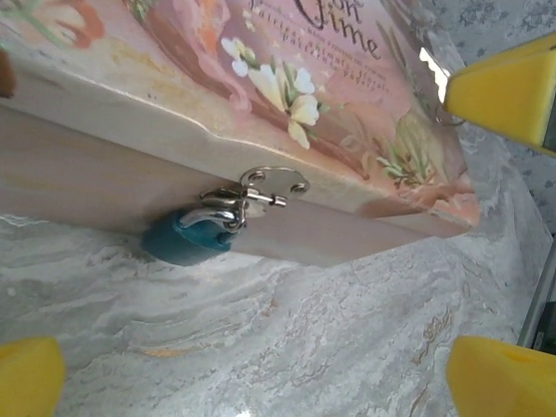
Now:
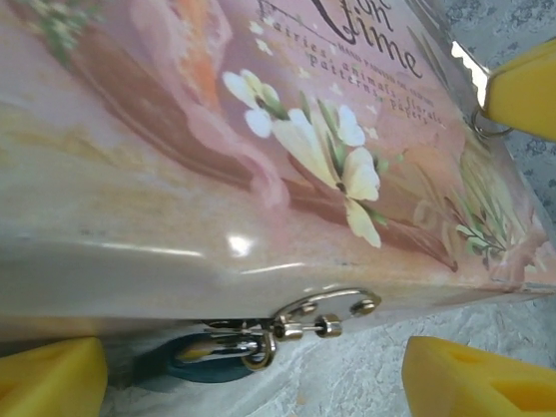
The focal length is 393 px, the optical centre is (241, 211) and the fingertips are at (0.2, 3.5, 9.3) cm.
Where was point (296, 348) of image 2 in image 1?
[275, 266]
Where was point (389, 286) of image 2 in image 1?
[312, 173]
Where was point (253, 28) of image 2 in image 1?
[244, 14]
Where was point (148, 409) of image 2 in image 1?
[159, 280]
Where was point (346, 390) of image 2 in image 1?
[313, 306]
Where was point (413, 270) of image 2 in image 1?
[330, 168]
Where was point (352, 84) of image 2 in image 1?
[313, 56]
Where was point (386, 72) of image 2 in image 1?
[346, 51]
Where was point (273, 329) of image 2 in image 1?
[242, 198]
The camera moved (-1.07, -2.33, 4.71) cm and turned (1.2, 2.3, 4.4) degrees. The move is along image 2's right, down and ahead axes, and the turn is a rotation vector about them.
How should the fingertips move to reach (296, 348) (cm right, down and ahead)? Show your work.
In image 1: (275, 266)
Lens distortion: small
Corrected for the turn = (275, 266) rotated by (-1.2, -2.3, -4.4) degrees = (264, 272)
Disparity in y = 272 - 348 = -76 px
Pixels from centre = 272 - 211 = 61 px
Depth = (focal length * move down - pixels from centre * move ahead) / disparity = (393 * (-2.33) - 61 * 4.71) / (-76) = (-915.69 - 287.31) / (-76) = -1203 / (-76) = 15.8 cm
Right of the camera = (x - centre x) * depth / focal length = (296 - 241) * 15.8 / 393 = 2.2 cm
Down from the camera = (y - centre y) * depth / focal length = (348 - 211) * 15.8 / 393 = 5.5 cm
From the fingertips = (right, down, depth) - fingertips = (2.2, 5.5, 15.8) - (0.2, 3.5, 9.3) = (2.0, 2.0, 6.5) cm
Between the fingers? no
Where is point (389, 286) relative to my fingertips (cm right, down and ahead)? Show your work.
In image 1: (312, 173)
Lens distortion: small
Corrected for the turn = (312, 173) rotated by (-1.2, -2.3, -4.4) degrees = (293, 177)
Disparity in y = 177 - 286 = -109 px
Pixels from centre = 177 - 211 = -34 px
Depth = (focal length * move down - pixels from centre * move ahead) / disparity = (393 * (-2.33) - (-34) * 4.71) / (-109) = (-915.69 - (-160.14)) / (-109) = -755.55 / (-109) = 6.9 cm
Right of the camera = (x - centre x) * depth / focal length = (389 - 241) * 6.9 / 393 = 2.6 cm
Down from the camera = (y - centre y) * depth / focal length = (286 - 211) * 6.9 / 393 = 1.3 cm
From the fingertips = (right, down, depth) - fingertips = (2.6, 1.3, 6.9) - (0.2, 3.5, 9.3) = (2.4, -2.2, -2.4) cm
Between the fingers? no
